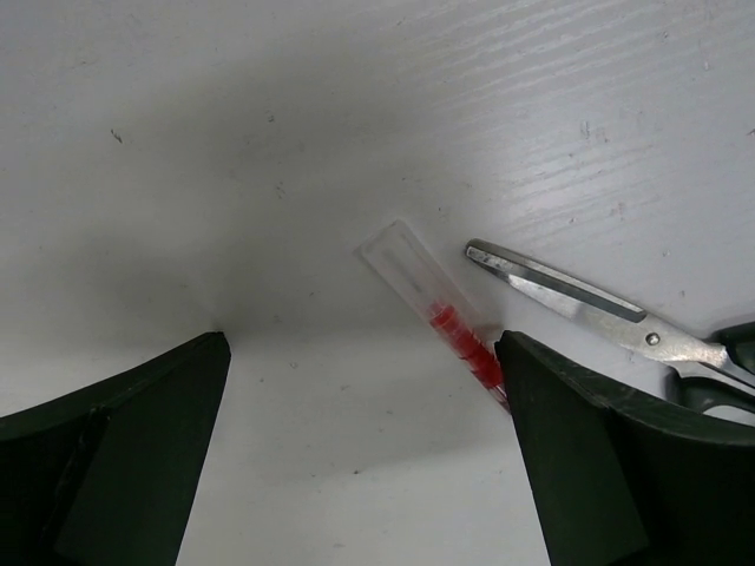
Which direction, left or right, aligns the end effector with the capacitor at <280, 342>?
There isn't a capacitor in this view.
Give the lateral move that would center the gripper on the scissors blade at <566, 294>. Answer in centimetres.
6.3 cm to the right
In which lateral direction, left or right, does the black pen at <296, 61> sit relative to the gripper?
I don't see the black pen anywhere in the frame.
